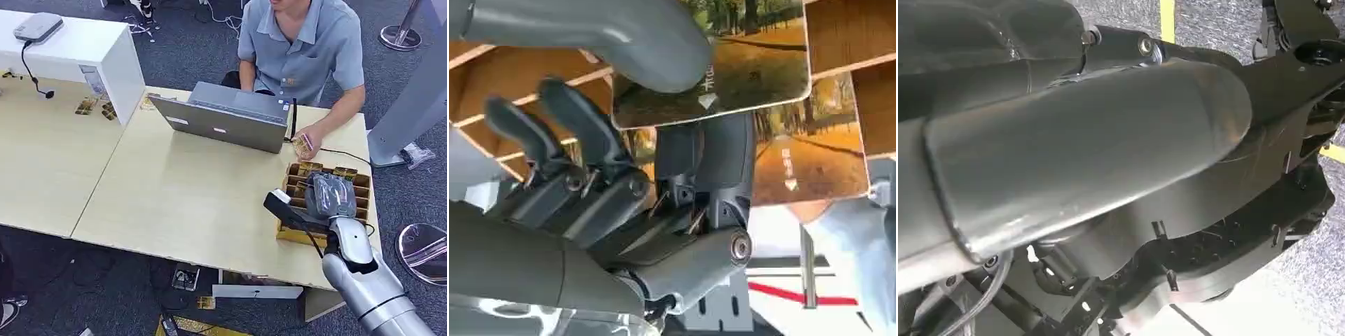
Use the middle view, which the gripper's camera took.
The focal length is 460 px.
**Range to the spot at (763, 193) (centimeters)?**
~18.7cm.

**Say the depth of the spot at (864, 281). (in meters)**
~0.601m.

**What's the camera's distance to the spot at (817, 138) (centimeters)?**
~17.3cm.

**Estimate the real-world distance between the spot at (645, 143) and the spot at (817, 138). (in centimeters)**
~7.2cm.

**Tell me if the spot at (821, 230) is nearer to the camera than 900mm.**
Yep.

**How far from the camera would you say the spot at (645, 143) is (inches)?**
~7.8in.

